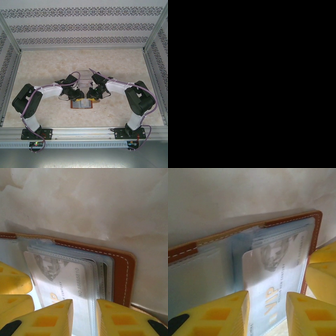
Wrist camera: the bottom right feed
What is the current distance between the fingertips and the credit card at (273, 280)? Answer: 16 millimeters
